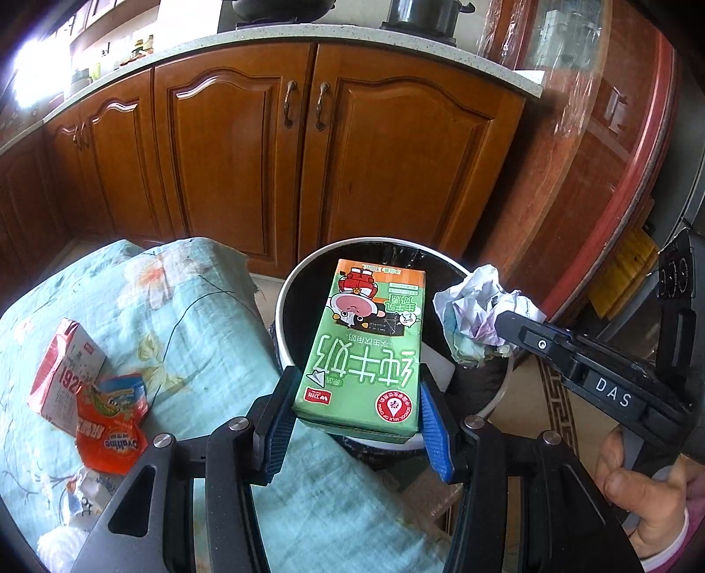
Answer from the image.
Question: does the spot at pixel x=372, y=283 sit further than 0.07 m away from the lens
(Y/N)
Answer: Y

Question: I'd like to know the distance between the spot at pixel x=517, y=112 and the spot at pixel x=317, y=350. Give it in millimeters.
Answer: It's about 628 mm.

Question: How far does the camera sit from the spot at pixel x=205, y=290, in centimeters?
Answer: About 22.6 cm.

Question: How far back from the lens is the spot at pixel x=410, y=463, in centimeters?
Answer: Looks like 34.8 cm.

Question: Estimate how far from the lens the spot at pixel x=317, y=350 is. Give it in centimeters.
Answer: About 11.0 cm.

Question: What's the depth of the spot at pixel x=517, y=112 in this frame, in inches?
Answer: Looks like 15.7 in.

